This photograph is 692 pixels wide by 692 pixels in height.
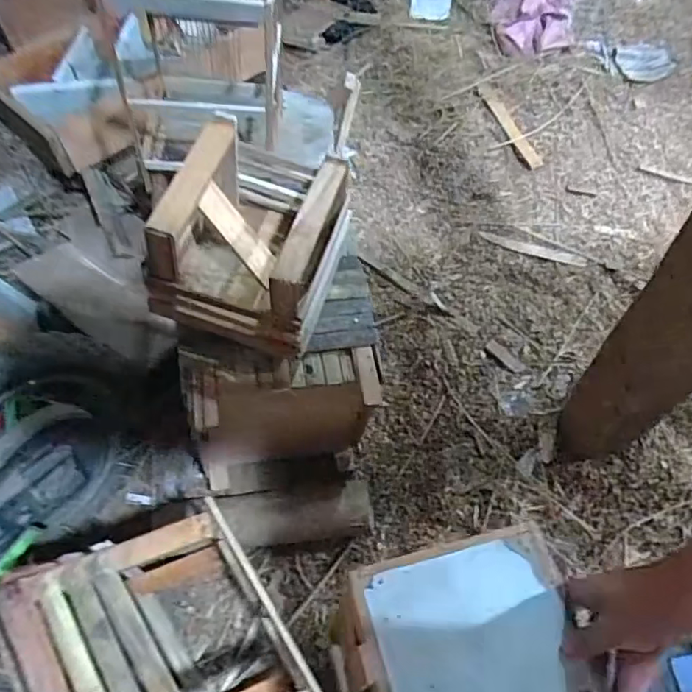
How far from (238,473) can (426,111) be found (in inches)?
37.00

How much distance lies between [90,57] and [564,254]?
1.081 m

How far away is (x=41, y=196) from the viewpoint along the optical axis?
1.281 meters

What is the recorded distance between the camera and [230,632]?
852 millimetres

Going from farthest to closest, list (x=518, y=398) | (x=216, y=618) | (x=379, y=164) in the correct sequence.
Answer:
(x=379, y=164) → (x=518, y=398) → (x=216, y=618)

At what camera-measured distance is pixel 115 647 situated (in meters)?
0.603

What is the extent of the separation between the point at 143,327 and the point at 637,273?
0.924 meters

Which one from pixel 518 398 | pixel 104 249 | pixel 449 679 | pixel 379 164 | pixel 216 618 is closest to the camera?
pixel 449 679

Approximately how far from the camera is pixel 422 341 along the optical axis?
1064 millimetres

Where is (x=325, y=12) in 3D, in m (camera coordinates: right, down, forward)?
(-0.054, -0.862, 1.502)

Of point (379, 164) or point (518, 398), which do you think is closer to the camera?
point (518, 398)

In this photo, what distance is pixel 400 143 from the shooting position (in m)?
1.314

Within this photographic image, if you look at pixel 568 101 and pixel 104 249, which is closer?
pixel 104 249

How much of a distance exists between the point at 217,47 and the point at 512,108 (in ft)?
2.189

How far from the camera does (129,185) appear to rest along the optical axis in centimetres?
129.1

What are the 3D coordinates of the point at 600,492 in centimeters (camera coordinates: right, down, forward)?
(39.4, 22.7, 90.0)

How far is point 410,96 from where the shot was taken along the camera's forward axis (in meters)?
1.383

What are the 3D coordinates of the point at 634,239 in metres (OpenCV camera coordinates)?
(0.569, -0.210, 1.146)

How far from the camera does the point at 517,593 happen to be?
1.770 feet

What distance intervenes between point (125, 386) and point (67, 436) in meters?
0.112

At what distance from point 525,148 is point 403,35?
1.586 ft

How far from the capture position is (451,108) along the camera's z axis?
135.5cm

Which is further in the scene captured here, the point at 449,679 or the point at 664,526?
the point at 664,526
